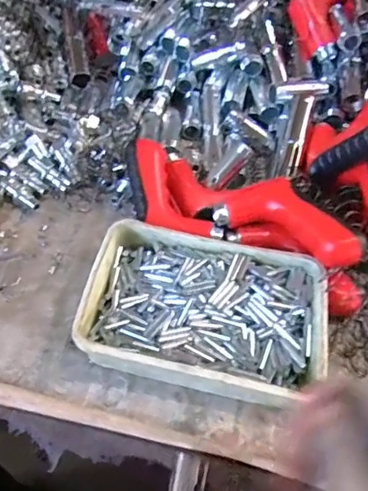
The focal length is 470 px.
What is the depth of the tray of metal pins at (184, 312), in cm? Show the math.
Edge pixels: (82, 291), (327, 343)
Physical span ≈ 21.2 cm
Span in the image = √((327 − 82)² + (343 − 291)²) = 250 px
Distance = focal length × physical span ÷ span in the image = 470 × 21.2 ÷ 250 = 39.9 cm
